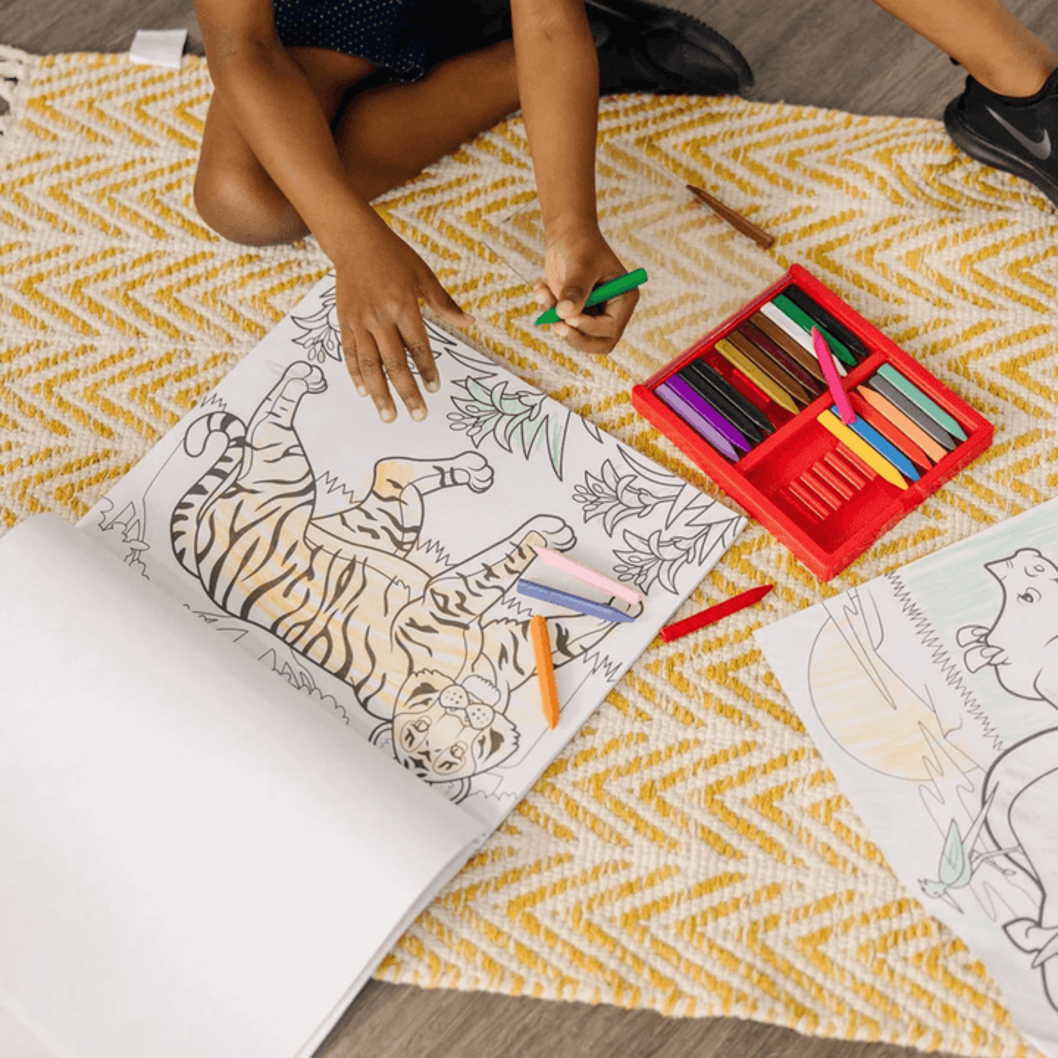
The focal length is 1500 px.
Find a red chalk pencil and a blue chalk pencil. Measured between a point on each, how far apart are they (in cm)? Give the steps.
Red chalk pencil: pixel (714, 613), depth: about 108.1 cm
Blue chalk pencil: pixel (572, 601), depth: about 107.2 cm
Offset across the image: about 10.3 cm
Depth offset = 108.1 - 107.2 = 0.9 cm
Distance = sqrt(offset across the image^2 + depth offset^2) = sqrt(10.3^2 + 0.9^2) = 10.3 cm
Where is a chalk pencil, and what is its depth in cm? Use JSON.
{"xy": [545, 670], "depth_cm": 105.6}
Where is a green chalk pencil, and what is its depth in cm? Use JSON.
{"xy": [601, 294], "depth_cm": 104.6}
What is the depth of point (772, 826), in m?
1.043
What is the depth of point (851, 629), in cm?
107.2
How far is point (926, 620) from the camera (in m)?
1.072
